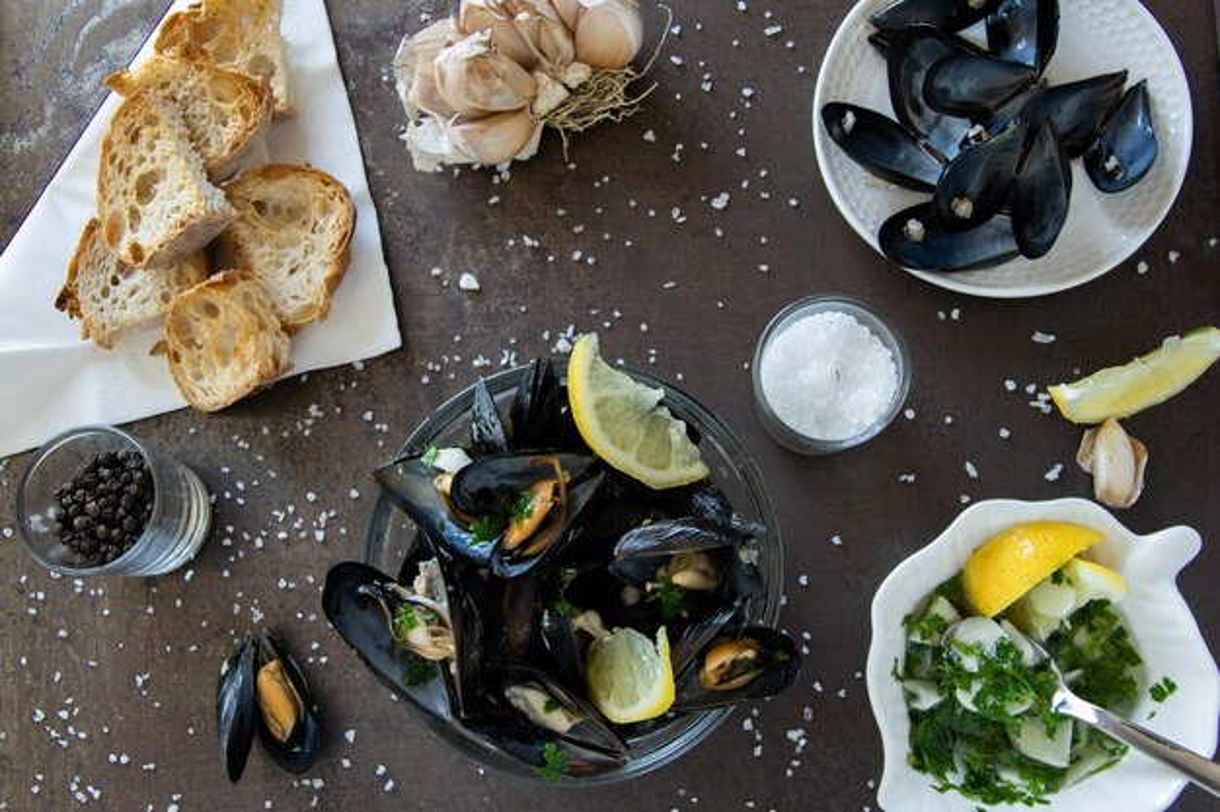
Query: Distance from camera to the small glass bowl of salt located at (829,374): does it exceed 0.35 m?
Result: Yes
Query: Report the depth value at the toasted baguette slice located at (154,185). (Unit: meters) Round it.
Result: 0.68 m
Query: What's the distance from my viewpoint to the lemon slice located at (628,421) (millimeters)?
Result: 601 mm
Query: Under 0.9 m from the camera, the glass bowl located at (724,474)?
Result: Yes
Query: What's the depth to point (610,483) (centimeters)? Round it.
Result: 62 cm
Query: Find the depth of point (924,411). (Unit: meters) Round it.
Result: 0.68 m
